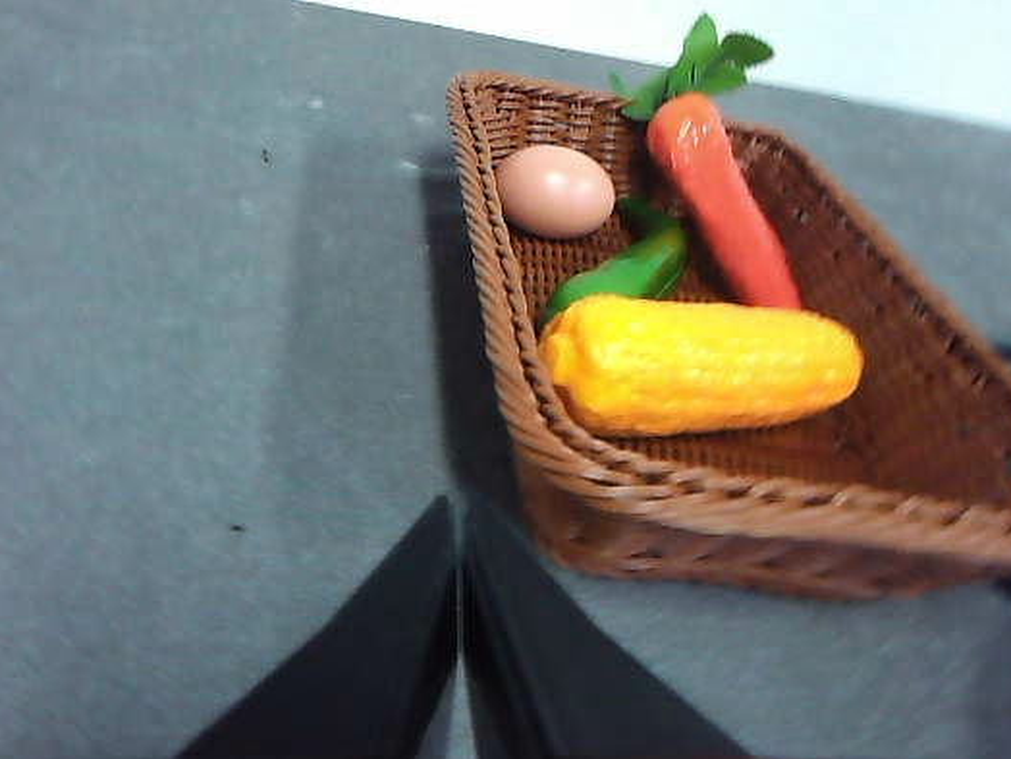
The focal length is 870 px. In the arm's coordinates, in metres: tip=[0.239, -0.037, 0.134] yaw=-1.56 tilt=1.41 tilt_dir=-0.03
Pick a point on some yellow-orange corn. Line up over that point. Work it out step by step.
Yellow-orange corn: pixel (701, 365)
Going straight down, the gripper lands: below the picture
Offset right in the picture ≈ 0.096 m
Offset up in the picture ≈ 0.152 m
Picture right, in the arm's axes = (cos(yaw), sin(yaw)) = (cos(-1.56), sin(-1.56)) = (0.011, -1.000)
Picture up, in the arm's axes = (-sin(yaw), cos(yaw)) = (1.000, 0.011)
Move = offset right × picture right + offset up × picture up = 0.096 × (0.011, -1.000) + 0.152 × (1.000, 0.011) = (0.153, -0.094) m
Target = tip + move = (0.239, -0.037) + (0.153, -0.094) = (0.392, -0.131) m
Distance to move = √(0.153² + (-0.094)²) = 0.180 m
Already lined up (within 0.02 m)? 0.180 ≥ 0.02, so no
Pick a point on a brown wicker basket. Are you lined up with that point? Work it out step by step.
Brown wicker basket: pixel (494, 298)
Going straight down, the gripper lands: below the picture
Offset right in the picture ≈ 0.022 m
Offset up in the picture ≈ 0.149 m
Picture right, in the arm's axes = (cos(yaw), sin(yaw)) = (cos(-1.56), sin(-1.56)) = (0.011, -1.000)
Picture up, in the arm's axes = (-sin(yaw), cos(yaw)) = (1.000, 0.011)
Move = offset right × picture right + offset up × picture up = 0.022 × (0.011, -1.000) + 0.149 × (1.000, 0.011) = (0.149, -0.020) m
Target = tip + move = (0.239, -0.037) + (0.149, -0.020) = (0.388, -0.057) m
Distance to move = √(0.149² + (-0.020)²) = 0.150 m
Lined up (within 0.02 m)? 0.150 ≥ 0.02, so no
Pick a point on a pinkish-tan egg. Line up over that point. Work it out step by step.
Pinkish-tan egg: pixel (556, 194)
Going straight down, the gripper lands: below the picture
Offset right in the picture ≈ 0.061 m
Offset up in the picture ≈ 0.290 m
Picture right, in the arm's axes = (cos(yaw), sin(yaw)) = (cos(-1.56), sin(-1.56)) = (0.011, -1.000)
Picture up, in the arm's axes = (-sin(yaw), cos(yaw)) = (1.000, 0.011)
Move = offset right × picture right + offset up × picture up = 0.061 × (0.011, -1.000) + 0.290 × (1.000, 0.011) = (0.291, -0.058) m
Target = tip + move = (0.239, -0.037) + (0.291, -0.058) = (0.530, -0.095) m
Distance to move = √(0.291² + (-0.058)²) = 0.297 m
Already lined up (within 0.02 m)? 0.297 ≥ 0.02, so no
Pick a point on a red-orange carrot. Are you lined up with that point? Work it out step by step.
Red-orange carrot: pixel (720, 201)
Going straight down, the gripper lands: below the picture
Offset right in the picture ≈ 0.139 m
Offset up in the picture ≈ 0.297 m
Picture right, in the arm's axes = (cos(yaw), sin(yaw)) = (cos(-1.56), sin(-1.56)) = (0.011, -1.000)
Picture up, in the arm's axes = (-sin(yaw), cos(yaw)) = (1.000, 0.011)
Move = offset right × picture right + offset up × picture up = 0.139 × (0.011, -1.000) + 0.297 × (1.000, 0.011) = (0.299, -0.136) m
Target = tip + move = (0.239, -0.037) + (0.299, -0.136) = (0.538, -0.173) m
Distance to move = √(0.299² + (-0.136)²) = 0.328 m
Lined up (within 0.02 m)? 0.328 ≥ 0.02, so no
